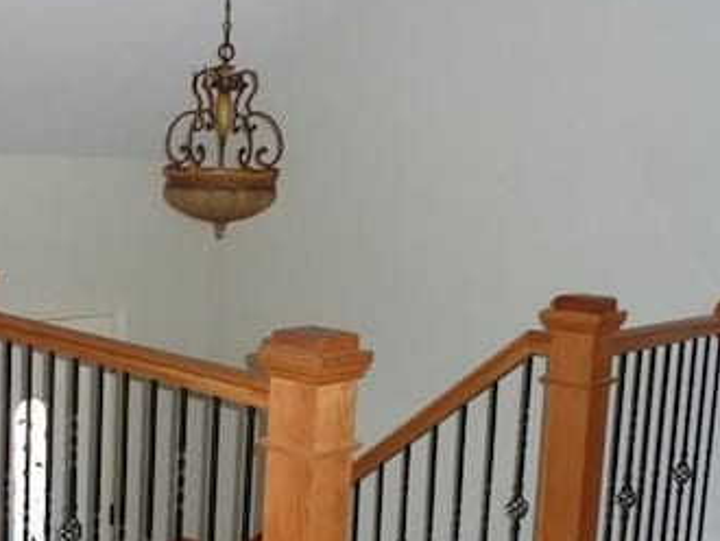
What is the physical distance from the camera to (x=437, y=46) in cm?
436

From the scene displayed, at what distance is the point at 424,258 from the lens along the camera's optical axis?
448cm

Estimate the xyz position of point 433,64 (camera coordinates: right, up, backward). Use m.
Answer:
(0.29, 0.84, -4.38)

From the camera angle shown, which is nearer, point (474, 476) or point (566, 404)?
point (566, 404)

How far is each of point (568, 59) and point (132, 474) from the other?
9.41ft

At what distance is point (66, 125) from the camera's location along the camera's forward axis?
4.40 meters

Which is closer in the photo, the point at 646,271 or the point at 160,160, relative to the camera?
the point at 646,271

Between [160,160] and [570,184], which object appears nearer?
[570,184]

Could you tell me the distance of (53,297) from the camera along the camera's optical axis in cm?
473

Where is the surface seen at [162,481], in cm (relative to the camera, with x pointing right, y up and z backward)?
(-103, -110, -533)

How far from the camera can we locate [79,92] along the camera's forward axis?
165 inches

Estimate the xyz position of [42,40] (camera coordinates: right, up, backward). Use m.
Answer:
(-1.16, 0.85, -3.77)

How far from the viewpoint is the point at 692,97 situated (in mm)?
3744

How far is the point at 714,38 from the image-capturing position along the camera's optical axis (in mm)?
3692

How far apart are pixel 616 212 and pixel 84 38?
2.07 metres

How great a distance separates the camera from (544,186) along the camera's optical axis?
4113 millimetres

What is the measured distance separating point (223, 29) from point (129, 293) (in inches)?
58.4

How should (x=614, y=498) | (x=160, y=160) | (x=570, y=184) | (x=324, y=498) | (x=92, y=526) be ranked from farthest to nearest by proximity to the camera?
(x=160, y=160), (x=570, y=184), (x=614, y=498), (x=92, y=526), (x=324, y=498)

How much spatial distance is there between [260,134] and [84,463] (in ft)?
6.10

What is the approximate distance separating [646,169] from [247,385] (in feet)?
7.27

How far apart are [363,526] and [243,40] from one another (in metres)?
2.18

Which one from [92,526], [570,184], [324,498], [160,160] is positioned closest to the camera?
[324,498]

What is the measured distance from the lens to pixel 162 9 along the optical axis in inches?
154
